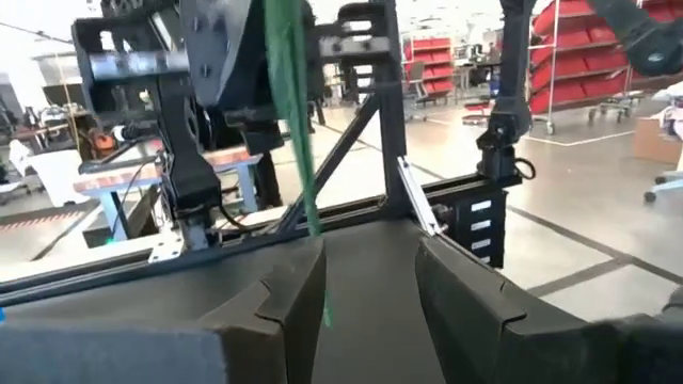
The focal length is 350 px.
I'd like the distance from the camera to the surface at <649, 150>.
Its depth is about 3.29 meters.
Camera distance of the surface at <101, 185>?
It's 1.46 meters away.
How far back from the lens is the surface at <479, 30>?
4.70 meters.
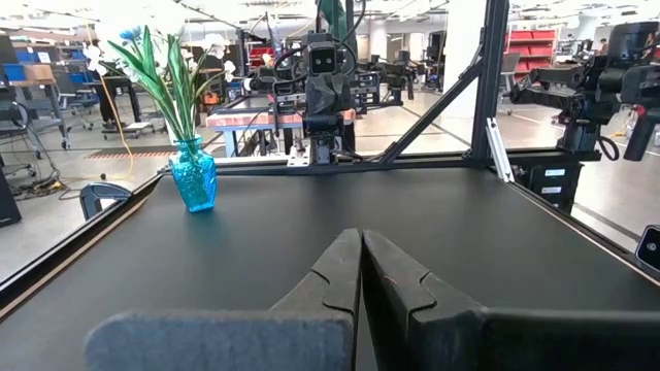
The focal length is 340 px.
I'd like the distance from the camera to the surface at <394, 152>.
Its depth is about 0.76 meters.
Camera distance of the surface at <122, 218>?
It's 0.57 meters away.
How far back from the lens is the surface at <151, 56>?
0.46 meters.
